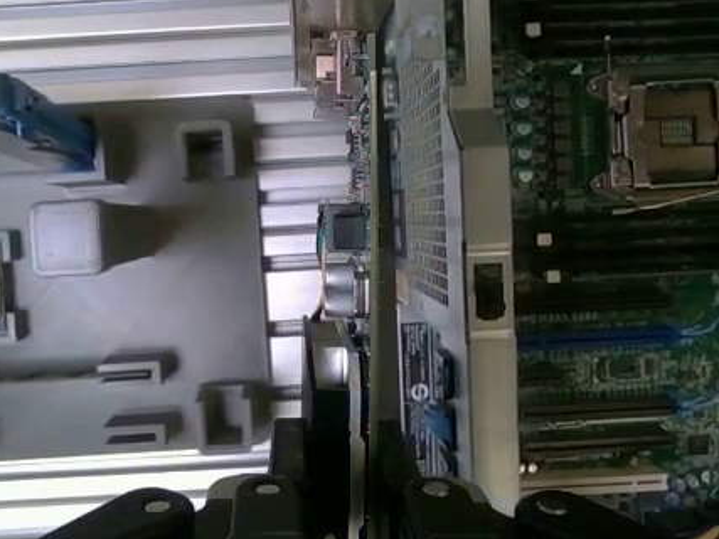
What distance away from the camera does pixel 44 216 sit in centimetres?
24.3

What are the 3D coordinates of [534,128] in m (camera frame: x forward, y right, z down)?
(0.383, 0.098, -0.080)

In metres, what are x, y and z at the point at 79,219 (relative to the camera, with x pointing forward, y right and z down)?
(0.244, -0.107, -0.019)

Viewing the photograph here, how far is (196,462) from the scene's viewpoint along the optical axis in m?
0.404

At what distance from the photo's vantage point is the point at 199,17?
381mm

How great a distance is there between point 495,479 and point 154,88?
0.284m

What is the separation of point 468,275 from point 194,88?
0.749 feet

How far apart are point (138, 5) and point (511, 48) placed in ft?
0.714

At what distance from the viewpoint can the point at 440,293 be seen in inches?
10.86

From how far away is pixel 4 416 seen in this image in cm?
38.0

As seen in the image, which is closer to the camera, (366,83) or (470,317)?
(366,83)

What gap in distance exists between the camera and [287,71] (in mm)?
389

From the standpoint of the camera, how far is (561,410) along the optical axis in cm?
40.0

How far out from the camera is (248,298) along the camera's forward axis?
0.394m

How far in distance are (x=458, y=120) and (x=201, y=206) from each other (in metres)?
0.193

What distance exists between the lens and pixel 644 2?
0.385m

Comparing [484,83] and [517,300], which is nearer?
[484,83]

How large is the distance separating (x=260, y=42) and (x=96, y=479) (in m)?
0.282

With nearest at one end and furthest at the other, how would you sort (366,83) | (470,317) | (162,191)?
1. (366,83)
2. (470,317)
3. (162,191)

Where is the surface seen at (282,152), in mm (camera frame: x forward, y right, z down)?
(393, -46, -70)

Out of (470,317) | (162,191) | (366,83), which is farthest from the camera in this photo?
(162,191)

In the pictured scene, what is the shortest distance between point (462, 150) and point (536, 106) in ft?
0.565

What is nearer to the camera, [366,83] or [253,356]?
[366,83]
